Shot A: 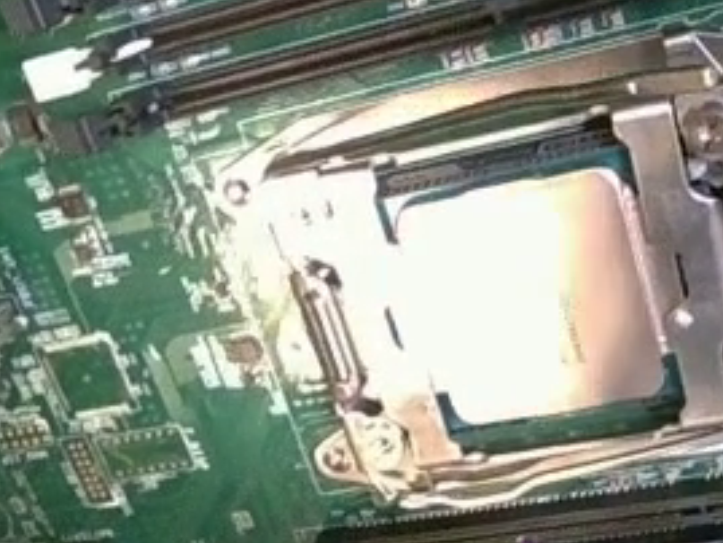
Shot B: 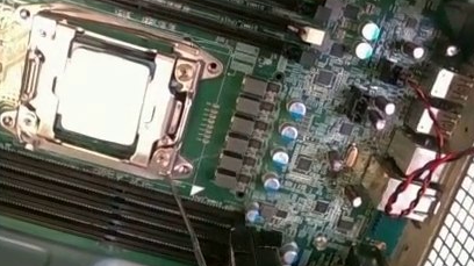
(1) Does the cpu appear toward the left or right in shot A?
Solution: Right.
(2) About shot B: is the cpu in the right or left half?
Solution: Left.
